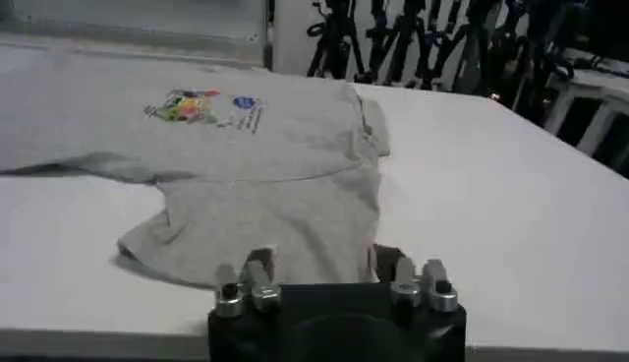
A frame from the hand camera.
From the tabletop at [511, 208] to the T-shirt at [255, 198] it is 257 millimetres.
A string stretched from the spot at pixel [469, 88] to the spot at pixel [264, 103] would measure 1042 millimetres.
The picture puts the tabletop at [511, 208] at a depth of 330 millimetres.
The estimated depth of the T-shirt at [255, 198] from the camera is 291 millimetres.
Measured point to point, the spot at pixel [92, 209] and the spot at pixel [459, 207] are 325 millimetres apart.
